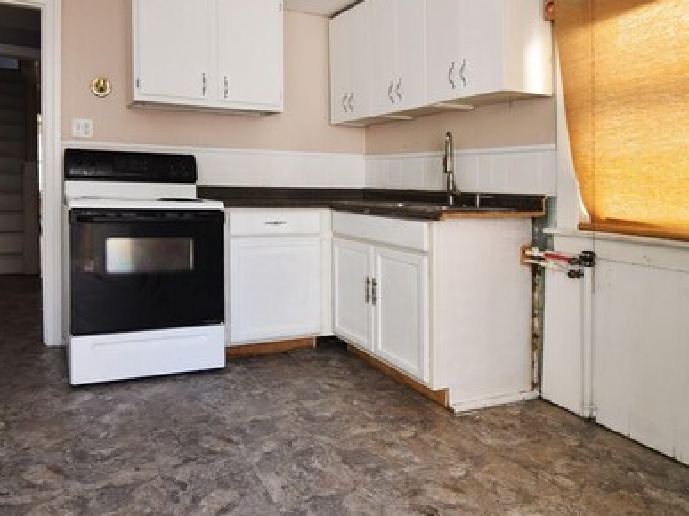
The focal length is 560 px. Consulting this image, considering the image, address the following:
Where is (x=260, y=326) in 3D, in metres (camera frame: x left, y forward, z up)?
(0.46, 3.03, -0.36)

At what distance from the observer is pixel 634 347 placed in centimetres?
224

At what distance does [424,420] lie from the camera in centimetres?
232

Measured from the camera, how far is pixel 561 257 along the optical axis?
2.45 meters

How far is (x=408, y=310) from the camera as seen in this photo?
2.55 meters

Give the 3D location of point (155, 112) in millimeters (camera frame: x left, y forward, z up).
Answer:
(1130, 3181, 867)

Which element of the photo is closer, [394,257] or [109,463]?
[109,463]

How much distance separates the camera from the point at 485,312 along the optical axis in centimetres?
251

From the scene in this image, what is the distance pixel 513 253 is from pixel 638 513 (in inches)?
43.6

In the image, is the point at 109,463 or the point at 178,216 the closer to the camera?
the point at 109,463

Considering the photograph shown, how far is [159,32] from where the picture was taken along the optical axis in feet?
9.37

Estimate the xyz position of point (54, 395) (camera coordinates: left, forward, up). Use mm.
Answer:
(1269, 2379, -600)

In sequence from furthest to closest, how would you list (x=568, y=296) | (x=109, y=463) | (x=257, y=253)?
(x=257, y=253) → (x=568, y=296) → (x=109, y=463)

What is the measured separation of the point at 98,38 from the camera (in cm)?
300

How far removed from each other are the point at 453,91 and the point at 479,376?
1.29m

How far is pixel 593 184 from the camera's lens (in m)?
2.30

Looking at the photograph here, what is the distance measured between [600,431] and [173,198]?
2325 millimetres

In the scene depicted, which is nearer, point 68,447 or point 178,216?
point 68,447

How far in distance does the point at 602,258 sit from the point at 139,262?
2.00m

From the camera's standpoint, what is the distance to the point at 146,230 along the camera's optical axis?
8.37 feet

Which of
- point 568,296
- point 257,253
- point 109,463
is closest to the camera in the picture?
point 109,463

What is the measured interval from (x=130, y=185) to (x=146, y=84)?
563mm

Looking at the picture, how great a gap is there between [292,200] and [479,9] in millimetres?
1569
